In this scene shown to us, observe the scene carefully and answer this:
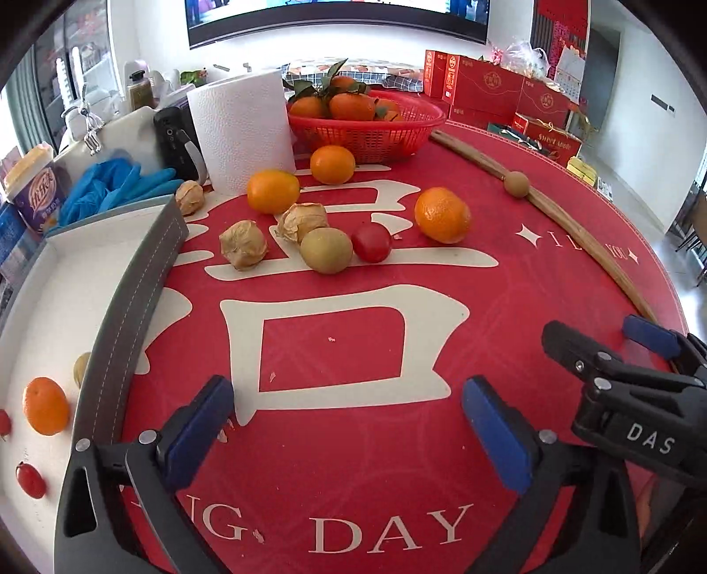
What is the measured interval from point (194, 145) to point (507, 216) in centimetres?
28.0

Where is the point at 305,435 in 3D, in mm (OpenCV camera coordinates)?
(-17, 54, 100)

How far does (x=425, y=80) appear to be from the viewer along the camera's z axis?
1059 millimetres

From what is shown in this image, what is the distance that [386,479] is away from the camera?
89 millimetres

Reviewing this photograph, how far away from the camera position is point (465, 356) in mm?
120

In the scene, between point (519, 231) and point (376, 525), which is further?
point (519, 231)

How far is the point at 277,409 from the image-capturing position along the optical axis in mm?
106

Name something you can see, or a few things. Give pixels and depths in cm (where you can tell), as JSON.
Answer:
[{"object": "red tomato", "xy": [371, 242], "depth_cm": 14.1}, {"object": "white tray", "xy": [44, 309]}, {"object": "green kiwi", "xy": [326, 250], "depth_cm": 13.3}, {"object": "small tomato", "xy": [31, 480]}, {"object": "paper towel roll", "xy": [243, 128], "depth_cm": 15.9}]

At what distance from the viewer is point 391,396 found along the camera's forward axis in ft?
0.361

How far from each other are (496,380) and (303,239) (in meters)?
0.120

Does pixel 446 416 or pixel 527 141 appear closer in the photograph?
pixel 446 416

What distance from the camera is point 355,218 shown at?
179 mm

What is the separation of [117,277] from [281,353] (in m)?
0.147

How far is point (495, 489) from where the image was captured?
8.2 centimetres

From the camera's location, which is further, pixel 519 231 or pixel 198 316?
pixel 519 231

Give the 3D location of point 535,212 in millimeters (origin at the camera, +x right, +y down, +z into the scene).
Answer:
(174, -82, 197)

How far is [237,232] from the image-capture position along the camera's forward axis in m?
0.137

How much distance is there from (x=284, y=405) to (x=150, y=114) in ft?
0.912
